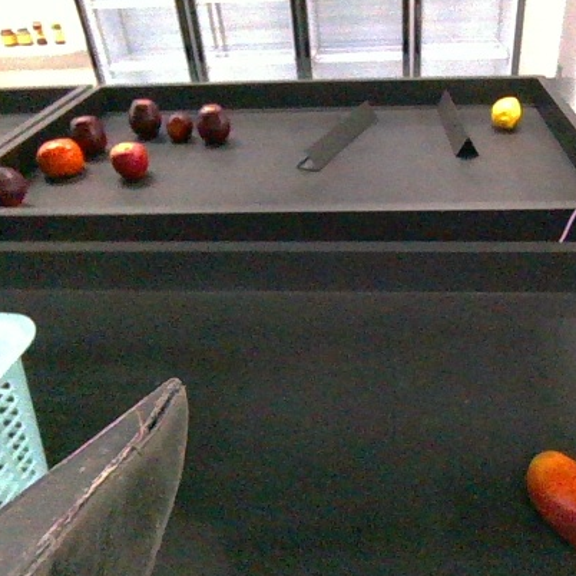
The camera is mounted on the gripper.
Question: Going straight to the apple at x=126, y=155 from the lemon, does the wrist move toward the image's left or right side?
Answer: Left

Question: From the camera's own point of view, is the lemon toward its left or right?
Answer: Right

